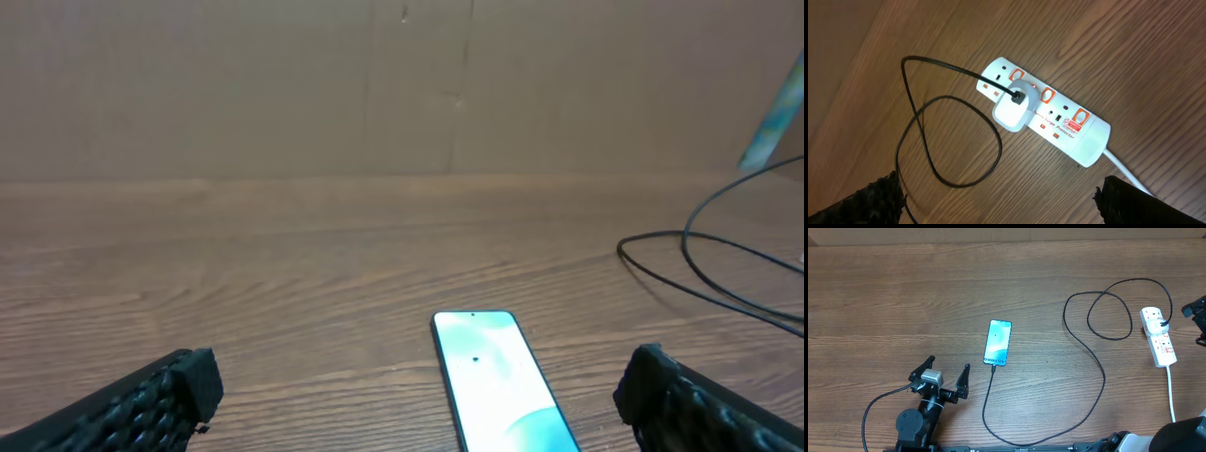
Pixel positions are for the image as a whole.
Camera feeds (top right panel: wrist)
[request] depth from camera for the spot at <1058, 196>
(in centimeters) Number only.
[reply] 30
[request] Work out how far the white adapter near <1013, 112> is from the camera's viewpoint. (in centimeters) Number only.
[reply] 26
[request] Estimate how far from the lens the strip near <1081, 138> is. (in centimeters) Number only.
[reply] 27
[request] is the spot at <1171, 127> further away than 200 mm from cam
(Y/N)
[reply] Y
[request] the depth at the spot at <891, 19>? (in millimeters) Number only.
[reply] 418
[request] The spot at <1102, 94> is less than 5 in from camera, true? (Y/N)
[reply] N
